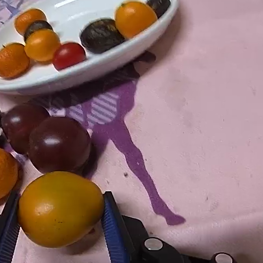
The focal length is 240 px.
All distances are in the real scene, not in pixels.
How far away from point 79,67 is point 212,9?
0.175 meters

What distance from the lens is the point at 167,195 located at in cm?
13.5

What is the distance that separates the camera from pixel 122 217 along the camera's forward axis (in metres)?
0.098

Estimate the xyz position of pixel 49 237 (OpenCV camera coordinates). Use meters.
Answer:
(-0.034, 0.047, 0.095)

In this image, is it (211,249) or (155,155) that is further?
(155,155)

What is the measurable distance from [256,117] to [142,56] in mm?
118

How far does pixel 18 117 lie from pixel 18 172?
40 millimetres

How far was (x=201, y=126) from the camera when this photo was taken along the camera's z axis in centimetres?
15.7

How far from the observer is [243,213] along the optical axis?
114 millimetres

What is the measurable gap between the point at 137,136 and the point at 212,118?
0.175 ft

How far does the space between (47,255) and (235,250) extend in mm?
104

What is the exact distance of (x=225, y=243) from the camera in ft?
0.352

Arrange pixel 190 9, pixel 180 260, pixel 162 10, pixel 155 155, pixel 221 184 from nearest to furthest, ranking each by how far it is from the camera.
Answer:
1. pixel 180 260
2. pixel 221 184
3. pixel 155 155
4. pixel 162 10
5. pixel 190 9

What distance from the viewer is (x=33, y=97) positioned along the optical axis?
0.219 meters

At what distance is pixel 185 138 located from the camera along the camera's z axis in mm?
155

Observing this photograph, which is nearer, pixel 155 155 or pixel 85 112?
pixel 155 155

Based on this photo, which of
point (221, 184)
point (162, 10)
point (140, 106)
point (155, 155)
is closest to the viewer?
point (221, 184)

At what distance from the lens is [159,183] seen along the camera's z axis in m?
0.141

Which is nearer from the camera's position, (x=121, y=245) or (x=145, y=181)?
(x=121, y=245)

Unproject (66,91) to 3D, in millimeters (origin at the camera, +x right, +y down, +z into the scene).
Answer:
(-58, -37, 212)

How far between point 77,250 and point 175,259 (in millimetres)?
70

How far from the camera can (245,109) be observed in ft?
0.506

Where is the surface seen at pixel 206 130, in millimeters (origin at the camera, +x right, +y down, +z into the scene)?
(49, -1, 154)
